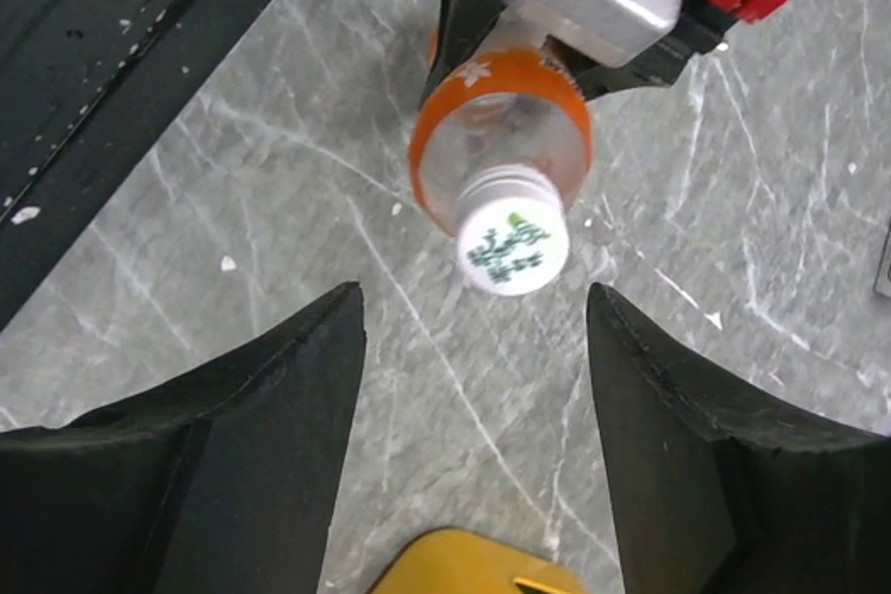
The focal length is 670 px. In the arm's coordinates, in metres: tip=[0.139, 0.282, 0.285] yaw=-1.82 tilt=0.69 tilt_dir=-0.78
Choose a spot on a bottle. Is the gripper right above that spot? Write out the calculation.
Bottle: at (502, 146)
Going straight down, the gripper lands at: (313, 124)
Offset right in the image ≈ 0.026 m
Offset up in the image ≈ 0.025 m (as if seen from straight overhead; perspective puts the point's pixel below the landing spot)
Image right, in the arm's axes = (cos(yaw), sin(yaw)) = (cos(-1.82), sin(-1.82)) = (-0.247, -0.969)
Image up, in the arm's axes = (-sin(yaw), cos(yaw)) = (0.969, -0.247)
Move = offset right × image right + offset up × image up = 0.026 × (-0.247, -0.969) + 0.025 × (0.969, -0.247) = (0.018, -0.031) m
Goal = tip + move = (0.139, 0.282) + (0.018, -0.031) = (0.157, 0.251) m
Length of the move = √(0.018² + (-0.031)²) = 0.036 m
Lined up (within 0.02 m)? 0.036 ≥ 0.02, so no
